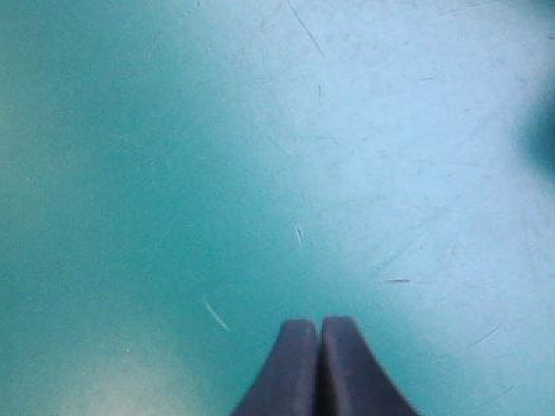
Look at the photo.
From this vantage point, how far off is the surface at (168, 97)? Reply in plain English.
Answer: Looking through the camera, the surface at (168, 97) is about 32.0 cm away.
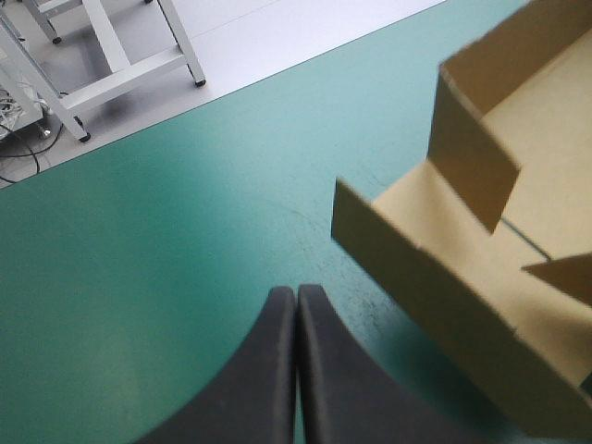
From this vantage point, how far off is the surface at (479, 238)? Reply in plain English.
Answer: Looking through the camera, the surface at (479, 238) is about 33.4 cm away.
